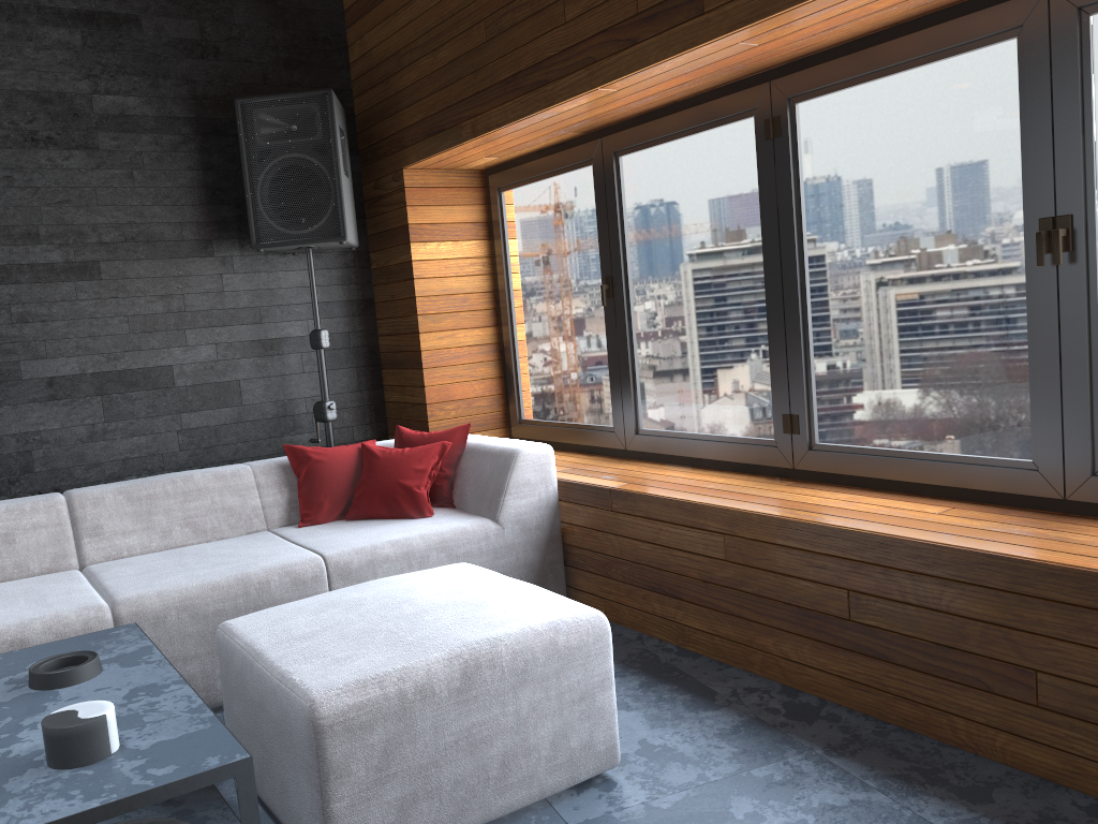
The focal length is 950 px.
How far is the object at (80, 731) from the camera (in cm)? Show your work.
Opposite edges: (42, 735), (119, 735)
True size ≈ 14.7 cm
Size in pixels = 119 - 42 = 77 px
Depth = focal length · true size / size in pixels = 950 · 14.7 / 77 = 181.4 cm
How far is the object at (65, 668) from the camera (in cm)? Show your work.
Opposite edges: (28, 678), (101, 662)
True size ≈ 17.8 cm
Size in pixels = √((101 - 28)² + (678 - 662)²) = 75 px
Depth = focal length · true size / size in pixels = 950 · 17.8 / 75 = 225.5 cm
